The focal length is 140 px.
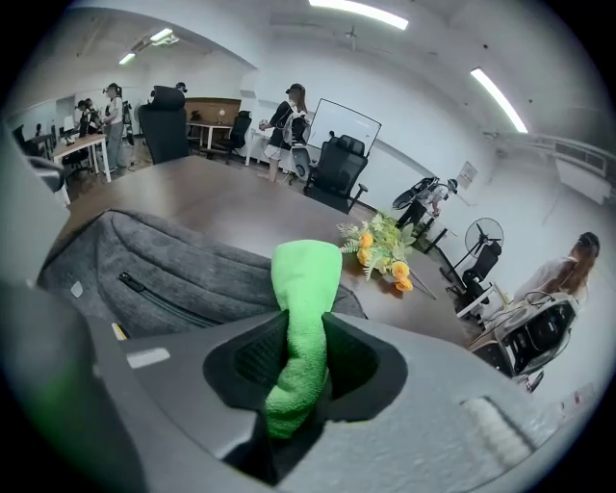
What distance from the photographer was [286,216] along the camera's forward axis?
1.267ft

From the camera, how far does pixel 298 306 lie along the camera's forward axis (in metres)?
0.10

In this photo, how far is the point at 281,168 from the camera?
3161mm

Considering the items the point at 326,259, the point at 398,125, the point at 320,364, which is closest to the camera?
the point at 320,364

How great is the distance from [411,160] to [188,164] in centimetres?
351.4

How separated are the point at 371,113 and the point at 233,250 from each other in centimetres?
335.9

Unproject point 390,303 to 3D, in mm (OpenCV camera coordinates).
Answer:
(179, 135, 274)

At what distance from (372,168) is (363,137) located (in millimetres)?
733

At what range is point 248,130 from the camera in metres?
2.61

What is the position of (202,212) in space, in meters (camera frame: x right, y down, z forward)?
(-0.236, -0.065, 0.285)

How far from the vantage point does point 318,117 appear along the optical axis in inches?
84.78

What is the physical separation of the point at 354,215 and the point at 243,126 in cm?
297.8

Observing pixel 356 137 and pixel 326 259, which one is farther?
pixel 356 137

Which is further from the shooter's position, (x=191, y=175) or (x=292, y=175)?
(x=292, y=175)

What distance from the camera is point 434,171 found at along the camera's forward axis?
90.80 inches

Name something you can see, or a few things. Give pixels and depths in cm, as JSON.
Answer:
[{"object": "cloth", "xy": [302, 317], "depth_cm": 9.4}]

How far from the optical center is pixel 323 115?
2105 millimetres

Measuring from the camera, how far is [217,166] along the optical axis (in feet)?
1.67
